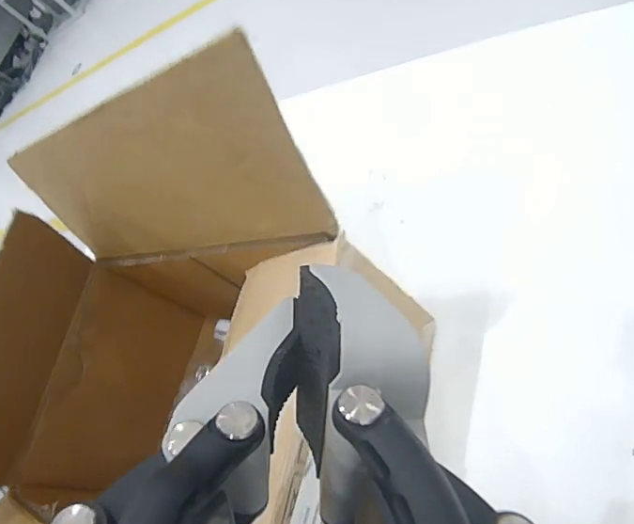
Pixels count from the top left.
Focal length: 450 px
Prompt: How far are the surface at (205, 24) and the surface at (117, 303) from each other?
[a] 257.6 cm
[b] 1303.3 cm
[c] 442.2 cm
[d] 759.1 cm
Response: [a]

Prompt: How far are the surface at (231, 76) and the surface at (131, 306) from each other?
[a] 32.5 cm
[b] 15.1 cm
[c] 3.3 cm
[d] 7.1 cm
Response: [a]

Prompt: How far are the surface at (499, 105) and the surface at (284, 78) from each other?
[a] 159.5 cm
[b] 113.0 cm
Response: [a]

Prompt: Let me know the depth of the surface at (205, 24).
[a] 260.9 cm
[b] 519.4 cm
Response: [a]

